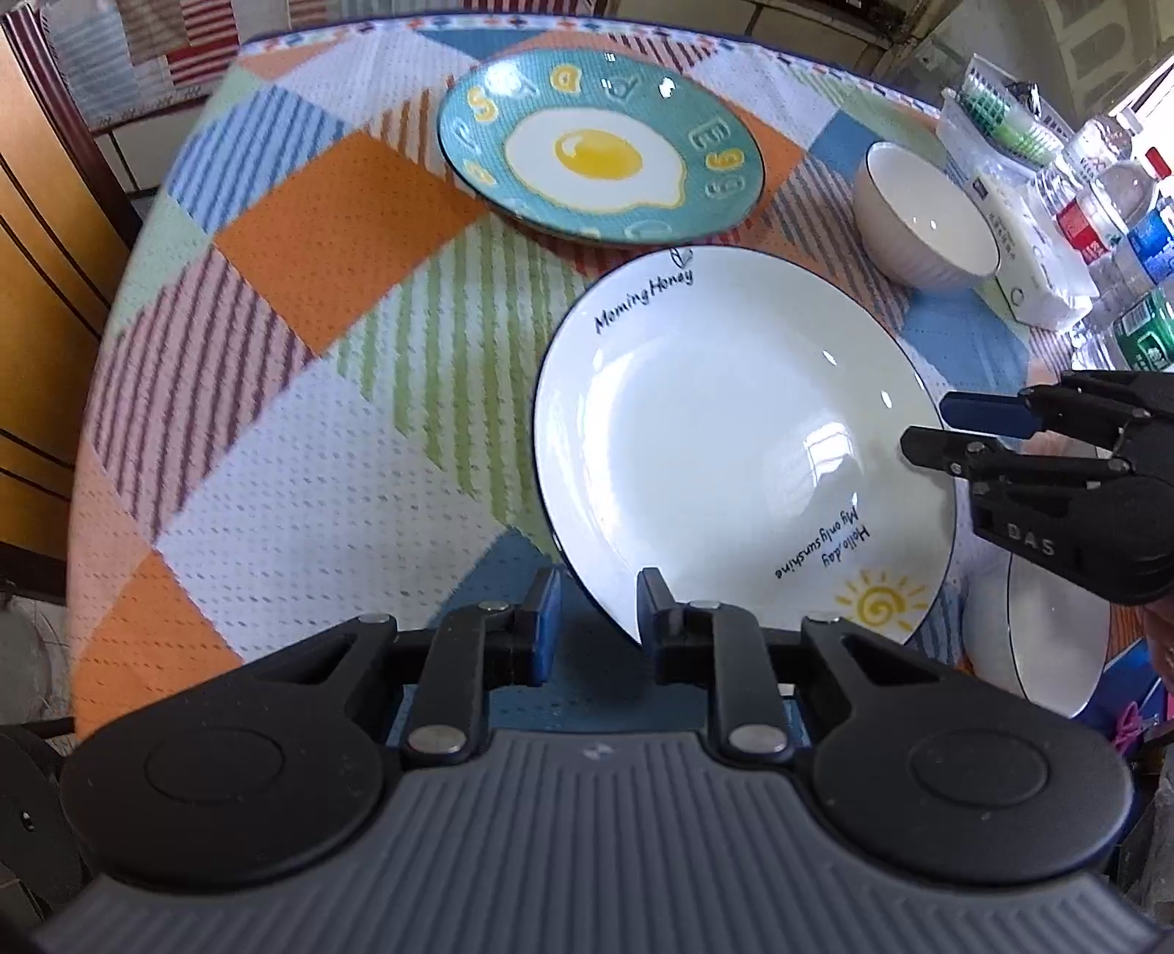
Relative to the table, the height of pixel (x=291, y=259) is 0.0cm.
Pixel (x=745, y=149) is 2.9cm above the table.
